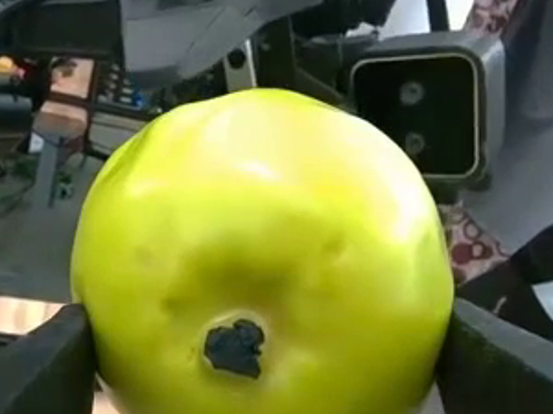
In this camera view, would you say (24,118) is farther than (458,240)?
No

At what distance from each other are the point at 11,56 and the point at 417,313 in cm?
39.4

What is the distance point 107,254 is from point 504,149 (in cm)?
304.2

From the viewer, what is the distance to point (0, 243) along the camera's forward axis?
2.364m

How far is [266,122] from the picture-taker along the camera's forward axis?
9.6 centimetres

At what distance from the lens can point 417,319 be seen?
0.308 feet

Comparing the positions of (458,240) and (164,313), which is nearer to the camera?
(164,313)

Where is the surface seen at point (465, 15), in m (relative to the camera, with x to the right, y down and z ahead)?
(1.047, -1.078, 3.547)

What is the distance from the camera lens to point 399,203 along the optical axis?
0.095 m

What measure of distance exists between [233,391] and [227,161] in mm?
35

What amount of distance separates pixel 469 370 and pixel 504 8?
11.219 feet

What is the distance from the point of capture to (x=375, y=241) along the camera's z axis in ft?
0.297

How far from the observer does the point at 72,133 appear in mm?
1837

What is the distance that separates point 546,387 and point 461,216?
3.108 metres

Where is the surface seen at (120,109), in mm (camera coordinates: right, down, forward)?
(-555, -346, 2078)

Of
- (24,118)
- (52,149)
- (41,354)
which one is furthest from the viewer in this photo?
(52,149)

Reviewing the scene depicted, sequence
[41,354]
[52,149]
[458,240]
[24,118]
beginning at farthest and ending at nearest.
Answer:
[458,240] → [52,149] → [24,118] → [41,354]

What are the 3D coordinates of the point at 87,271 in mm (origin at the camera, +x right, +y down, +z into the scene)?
(-32, 11, 97)

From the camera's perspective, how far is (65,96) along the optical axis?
6.389 feet

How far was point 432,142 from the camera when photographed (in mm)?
223

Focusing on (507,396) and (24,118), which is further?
(24,118)

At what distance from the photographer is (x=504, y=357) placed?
0.085 metres

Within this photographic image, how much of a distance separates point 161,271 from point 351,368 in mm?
32
